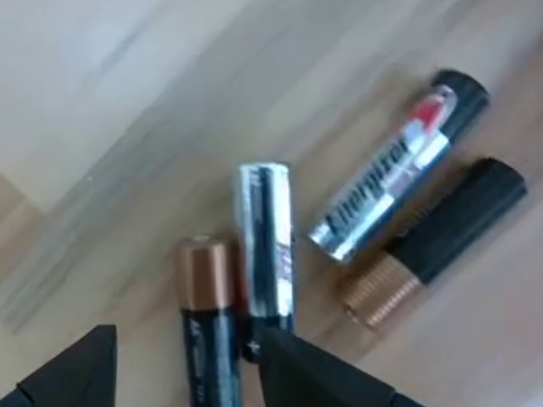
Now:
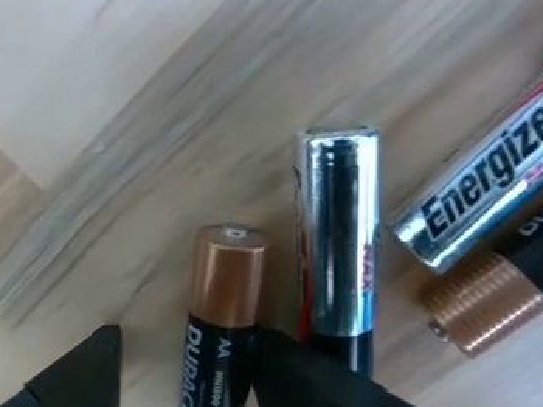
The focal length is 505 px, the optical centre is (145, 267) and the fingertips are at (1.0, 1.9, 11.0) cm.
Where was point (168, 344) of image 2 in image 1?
[144, 336]
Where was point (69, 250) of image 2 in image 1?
[64, 263]
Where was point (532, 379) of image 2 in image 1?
[422, 350]
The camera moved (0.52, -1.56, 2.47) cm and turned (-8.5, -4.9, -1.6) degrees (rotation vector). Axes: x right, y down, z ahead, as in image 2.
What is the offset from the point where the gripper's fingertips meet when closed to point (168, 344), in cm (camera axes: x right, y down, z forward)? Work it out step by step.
In image 1: (144, 336)
Lens distortion: small
With the camera's turn undone = (144, 336) rotated by (8.5, 4.9, 1.6) degrees = (186, 261)
Parallax in y = 261 - 344 = -83 px
Pixels from centre = 261 - 267 = -6 px
Depth = (focal length · move down - pixels from centre · move ahead) / parallax = (505 · (-1.56) - (-6) · 2.47) / (-83) = (-787.8 - (-14.82)) / (-83) = -772.98 / (-83) = 9.3 cm
Right of the camera = (x - centre x) · depth / focal length = (168 - 145) · 9.3 / 505 = 0.4 cm
Down from the camera = (y - centre y) · depth / focal length = (344 - 267) · 9.3 / 505 = 1.4 cm
From the fingertips = (right, down, depth) - fingertips = (0.4, 1.4, 9.3) - (1.0, 1.9, 11.0) = (-0.6, -0.5, -1.7) cm
Would the fingertips close on that exact spot? maybe
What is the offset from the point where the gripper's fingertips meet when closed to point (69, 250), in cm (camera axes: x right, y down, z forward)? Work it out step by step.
In image 1: (64, 263)
Lens distortion: small
With the camera's turn undone = (64, 263) rotated by (8.5, 4.9, 1.6) degrees = (108, 186)
Parallax in y = 186 - 250 = -64 px
Pixels from centre = 186 - 267 = -81 px
Depth = (focal length · move down - pixels from centre · move ahead) / parallax = (505 · (-1.56) - (-81) · 2.47) / (-64) = (-787.8 - (-200.07)) / (-64) = -587.73 / (-64) = 9.2 cm
Right of the camera = (x - centre x) · depth / focal length = (69 - 145) · 9.2 / 505 = -1.4 cm
Down from the camera = (y - centre y) · depth / focal length = (250 - 267) · 9.2 / 505 = -0.3 cm
From the fingertips = (right, down, depth) - fingertips = (-1.4, -0.3, 9.2) - (1.0, 1.9, 11.0) = (-2.4, -2.2, -1.8) cm
Would the fingertips close on that exact spot? no
